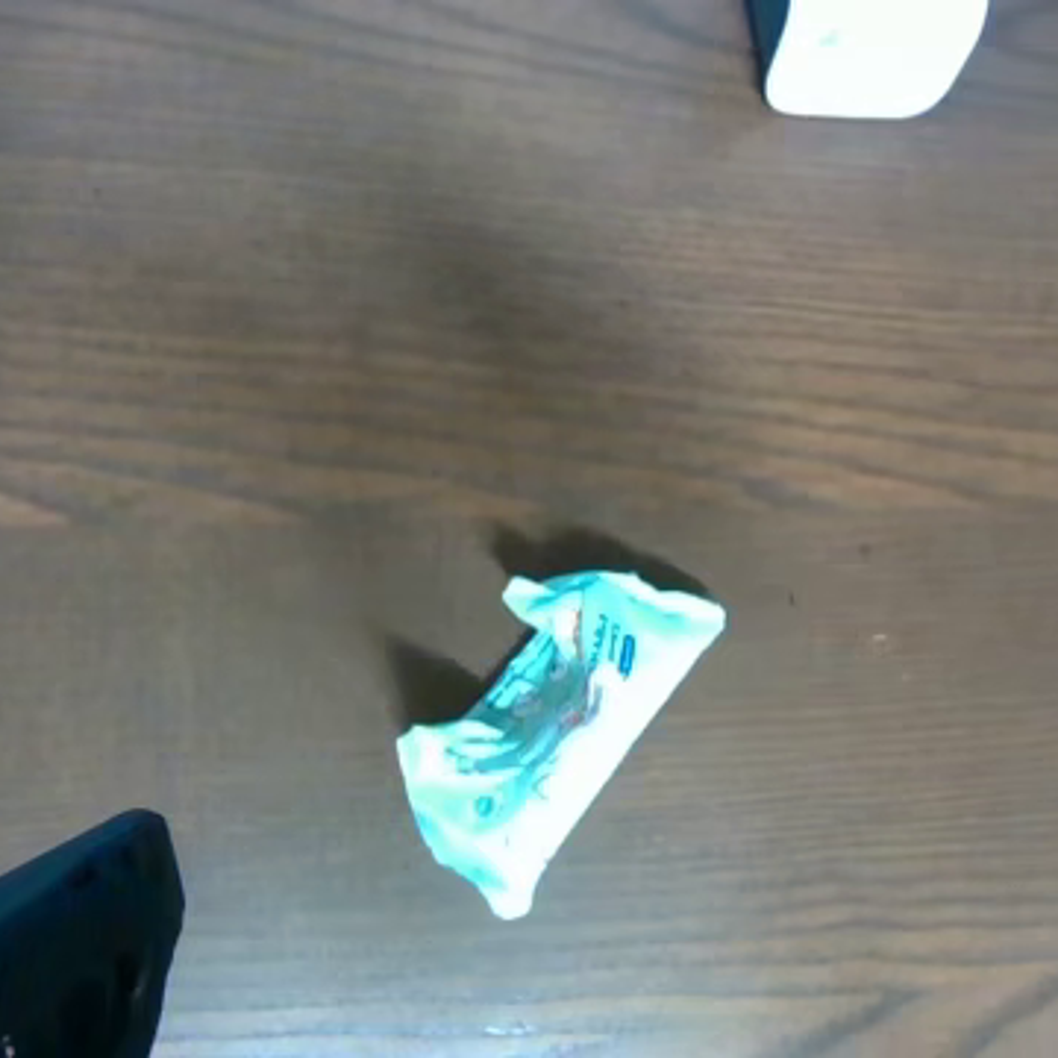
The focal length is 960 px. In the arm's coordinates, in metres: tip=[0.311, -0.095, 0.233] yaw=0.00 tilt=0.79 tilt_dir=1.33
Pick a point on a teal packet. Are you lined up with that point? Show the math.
Teal packet: pixel (506, 768)
Where the gripper would land, going straight down: (464, 838)
Gap right in the image ≈ 0.012 m
Gap up in the image ≈ 0.021 m
Image right, in the arm's axes = (cos(yaw), sin(yaw)) = (cos(0.00), sin(0.00)) = (1.000, 0.000)
Image up, in the arm's axes = (-sin(yaw), cos(yaw)) = (0.000, 1.000)
Move = gap right × image right + gap up × image up = 0.012 × (1.000, 0.000) + 0.021 × (0.000, 1.000) = (0.012, 0.021) m
Goal = tip + move = (0.311, -0.095) + (0.012, 0.021) = (0.323, -0.074) m
Length of the move = √(0.012² + 0.021²) = 0.024 m
Lined up (within 0.02 m)? 0.024 ≥ 0.02, so no
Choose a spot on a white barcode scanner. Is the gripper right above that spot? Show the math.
White barcode scanner: pixel (865, 57)
Where the gripper would land, going straight down: (464, 838)
Gap right in the image ≈ 0.149 m
Gap up in the image ≈ 0.317 m
Image right, in the arm's axes = (cos(yaw), sin(yaw)) = (cos(0.00), sin(0.00)) = (1.000, 0.000)
Image up, in the arm's axes = (-sin(yaw), cos(yaw)) = (0.000, 1.000)
Move = gap right × image right + gap up × image up = 0.149 × (1.000, 0.000) + 0.317 × (0.000, 1.000) = (0.149, 0.317) m
Goal = tip + move = (0.311, -0.095) + (0.149, 0.317) = (0.460, 0.222) m
Length of the move = √(0.149² + 0.317²) = 0.350 m
Lined up (within 0.02 m)? 0.350 ≥ 0.02, so no
